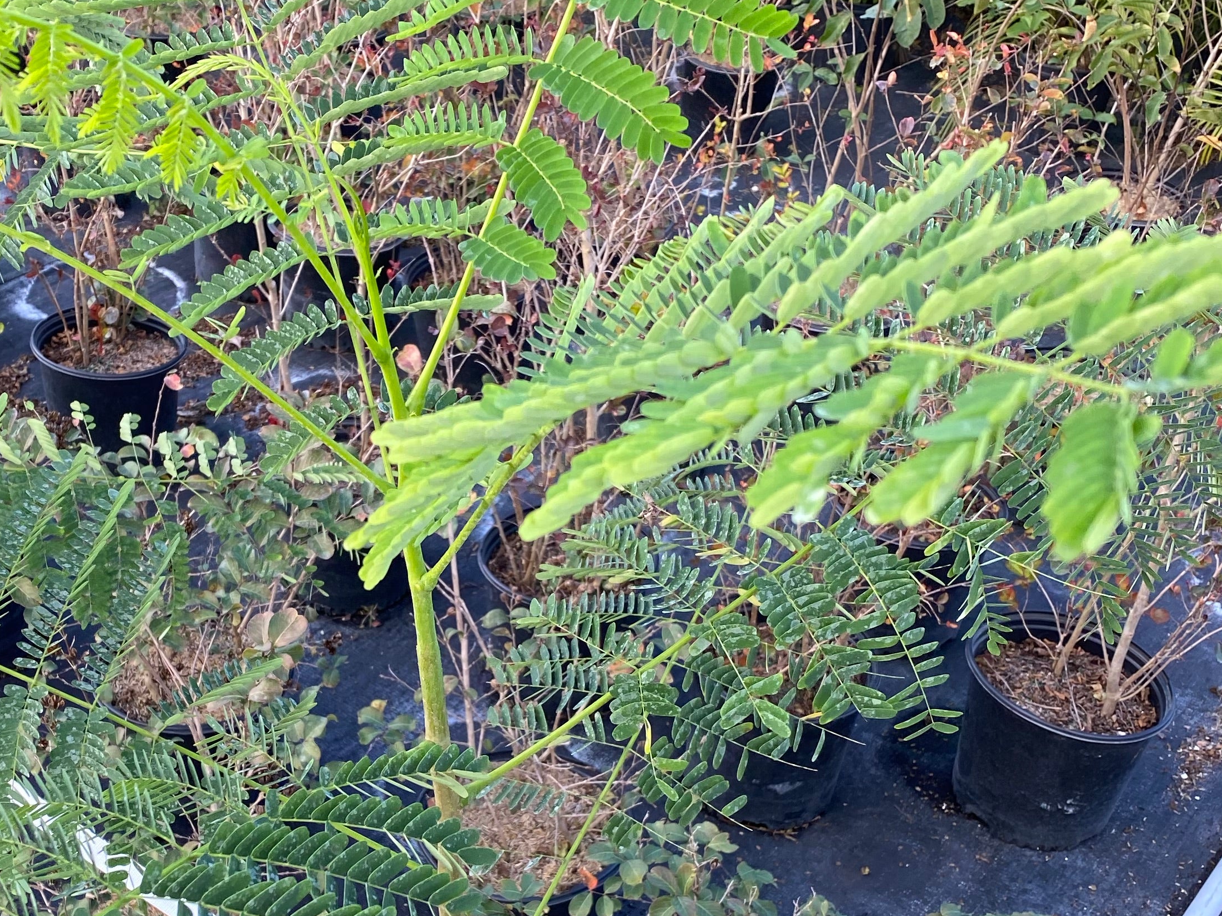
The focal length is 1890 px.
**How broad is the black nursery pot at (1044,758)?**
0.8 ft

